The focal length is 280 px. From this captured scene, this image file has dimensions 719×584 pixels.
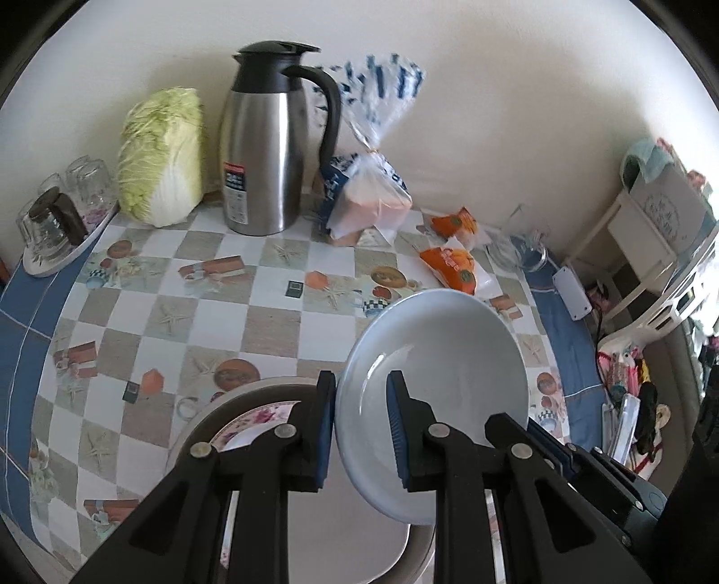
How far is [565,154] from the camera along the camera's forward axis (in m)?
0.380

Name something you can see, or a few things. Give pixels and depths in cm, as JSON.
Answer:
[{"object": "bagged loaf", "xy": [373, 198], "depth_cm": 33.1}, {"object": "flowered plate", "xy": [252, 420], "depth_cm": 20.8}, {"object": "steel flask", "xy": [270, 153], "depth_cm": 29.1}, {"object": "cabbage", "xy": [162, 157], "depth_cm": 24.0}, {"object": "checked tablecloth", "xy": [270, 324], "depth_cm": 31.5}, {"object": "pale blue plate", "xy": [445, 346], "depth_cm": 15.9}]

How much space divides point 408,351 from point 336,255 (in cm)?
26.6

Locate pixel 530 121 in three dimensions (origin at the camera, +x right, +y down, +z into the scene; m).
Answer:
(0.313, -0.341, 0.342)

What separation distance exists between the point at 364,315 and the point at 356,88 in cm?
28.7

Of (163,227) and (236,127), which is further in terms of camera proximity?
(163,227)

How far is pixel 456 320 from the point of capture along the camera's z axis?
0.152 metres

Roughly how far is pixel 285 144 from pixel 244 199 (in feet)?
0.305

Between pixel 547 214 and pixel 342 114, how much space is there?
52.9cm

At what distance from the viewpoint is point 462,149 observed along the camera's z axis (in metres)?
0.414

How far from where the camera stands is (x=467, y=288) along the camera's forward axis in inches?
15.26

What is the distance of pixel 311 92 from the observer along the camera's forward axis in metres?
0.269

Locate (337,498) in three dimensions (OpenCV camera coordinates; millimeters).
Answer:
(-19, 172, 207)

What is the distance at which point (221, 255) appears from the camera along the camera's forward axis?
0.350 metres

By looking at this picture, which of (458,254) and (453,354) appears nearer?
(453,354)

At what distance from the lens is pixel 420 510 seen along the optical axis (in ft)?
0.326

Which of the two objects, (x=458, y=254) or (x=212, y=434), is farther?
(x=458, y=254)

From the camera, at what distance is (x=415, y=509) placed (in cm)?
9.9
